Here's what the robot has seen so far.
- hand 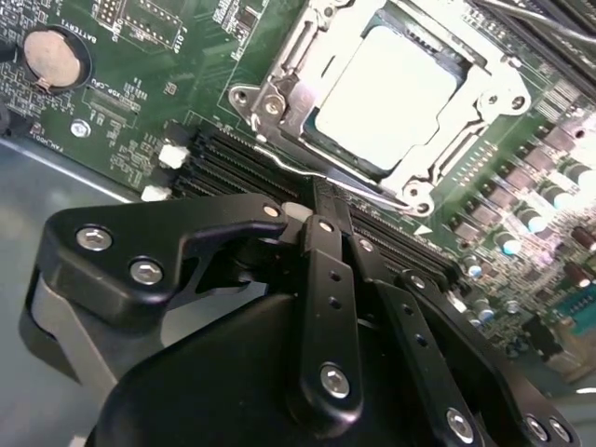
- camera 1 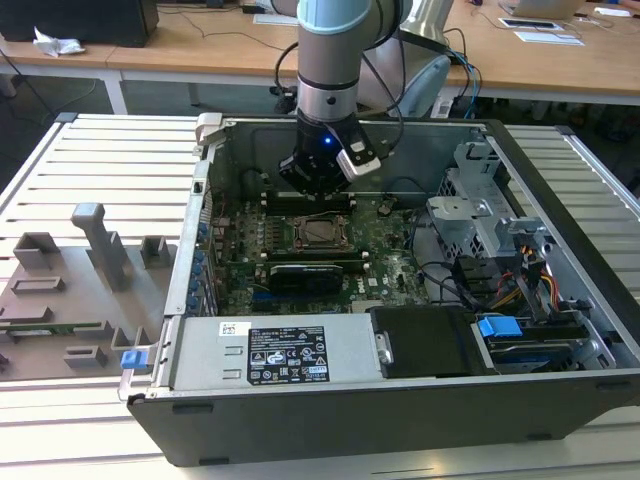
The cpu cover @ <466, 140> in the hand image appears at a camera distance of 15 centimetres.
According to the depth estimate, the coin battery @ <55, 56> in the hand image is 13 centimetres from the camera.
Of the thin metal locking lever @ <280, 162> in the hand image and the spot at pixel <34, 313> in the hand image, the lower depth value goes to the spot at pixel <34, 313> in the hand image.
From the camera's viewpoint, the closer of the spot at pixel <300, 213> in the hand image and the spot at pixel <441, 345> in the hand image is the spot at pixel <441, 345> in the hand image.
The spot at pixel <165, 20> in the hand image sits 13 centimetres from the camera.
